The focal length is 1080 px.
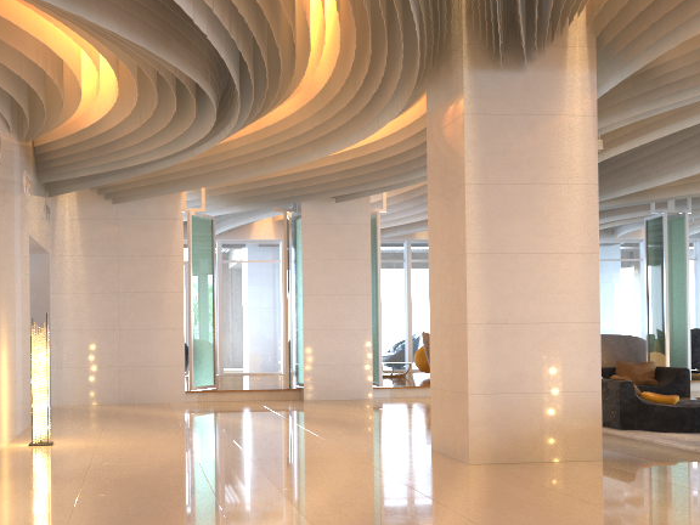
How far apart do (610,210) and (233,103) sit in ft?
43.3

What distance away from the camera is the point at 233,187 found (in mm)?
19404

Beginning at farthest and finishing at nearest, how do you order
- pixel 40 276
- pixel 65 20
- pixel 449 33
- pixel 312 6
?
pixel 40 276, pixel 312 6, pixel 449 33, pixel 65 20

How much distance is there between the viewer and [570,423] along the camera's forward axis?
32.1 feet

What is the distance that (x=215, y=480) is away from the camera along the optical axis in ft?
28.3

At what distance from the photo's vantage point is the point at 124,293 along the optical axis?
61.5 feet

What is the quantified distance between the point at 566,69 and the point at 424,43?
1.36 m

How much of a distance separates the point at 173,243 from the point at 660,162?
822 cm

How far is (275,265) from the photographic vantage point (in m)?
26.8

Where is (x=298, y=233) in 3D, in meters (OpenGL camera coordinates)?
(-0.94, 0.51, -19.55)

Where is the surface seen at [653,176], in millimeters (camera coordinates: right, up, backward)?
(4838, 1356, -17691)

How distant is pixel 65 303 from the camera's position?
18.5 metres

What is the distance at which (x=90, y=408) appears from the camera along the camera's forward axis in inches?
683

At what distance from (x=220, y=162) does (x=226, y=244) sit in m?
10.5

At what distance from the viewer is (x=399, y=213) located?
2281cm

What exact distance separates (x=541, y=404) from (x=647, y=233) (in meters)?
12.8

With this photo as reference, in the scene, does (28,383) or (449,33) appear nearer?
(449,33)

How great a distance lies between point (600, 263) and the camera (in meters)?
28.4

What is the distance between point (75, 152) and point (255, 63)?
389cm

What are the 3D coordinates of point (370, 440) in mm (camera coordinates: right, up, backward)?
(220, -1959, -11797)

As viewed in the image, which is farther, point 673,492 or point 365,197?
point 365,197

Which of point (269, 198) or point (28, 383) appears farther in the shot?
point (269, 198)

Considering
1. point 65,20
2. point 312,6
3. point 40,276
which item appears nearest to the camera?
point 65,20
